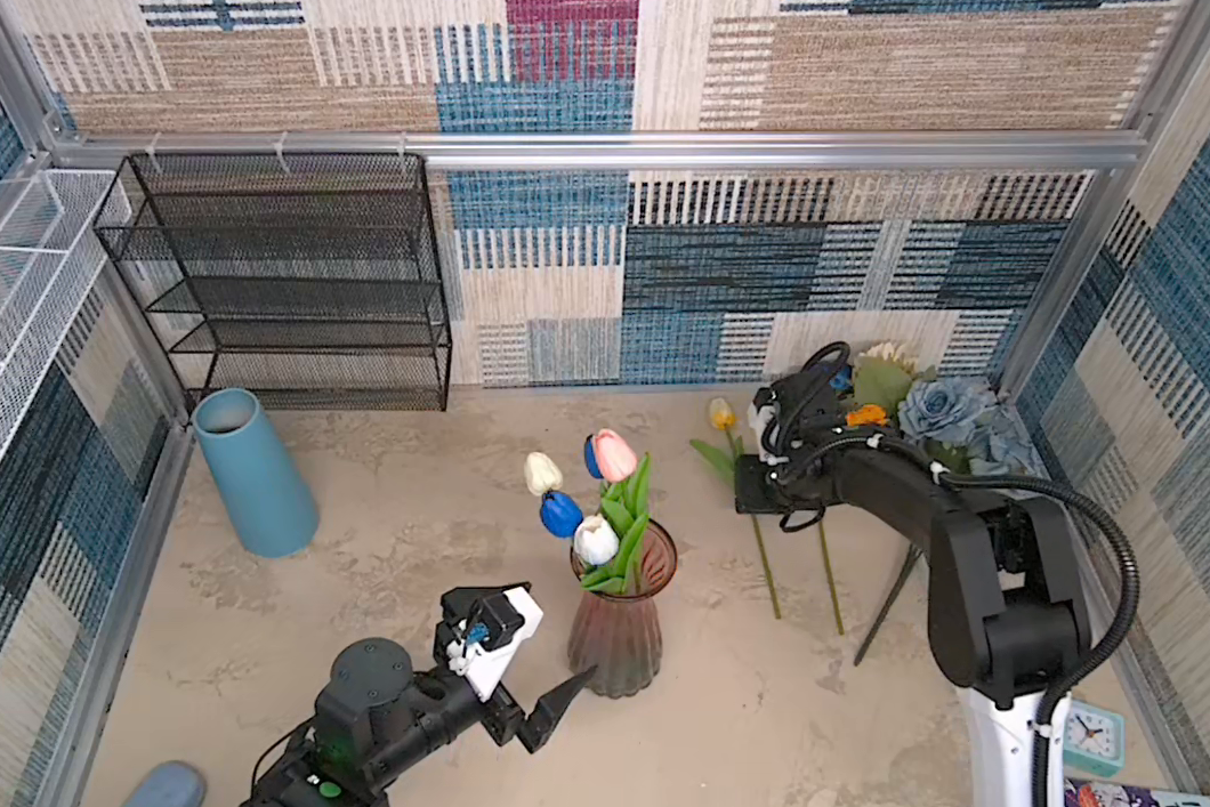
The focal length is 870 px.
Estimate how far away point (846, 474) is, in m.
0.79
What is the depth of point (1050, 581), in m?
0.62
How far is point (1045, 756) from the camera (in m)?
0.62
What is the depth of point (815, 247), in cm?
112.3
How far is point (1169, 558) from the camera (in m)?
0.97
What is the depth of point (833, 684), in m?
0.96
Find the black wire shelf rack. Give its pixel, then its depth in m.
(316, 280), 1.132 m
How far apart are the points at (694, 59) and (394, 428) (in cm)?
60.3
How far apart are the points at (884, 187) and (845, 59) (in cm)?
18.5
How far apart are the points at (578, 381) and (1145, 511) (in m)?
0.73
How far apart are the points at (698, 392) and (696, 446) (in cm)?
13.5
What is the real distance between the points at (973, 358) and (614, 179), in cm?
61.4
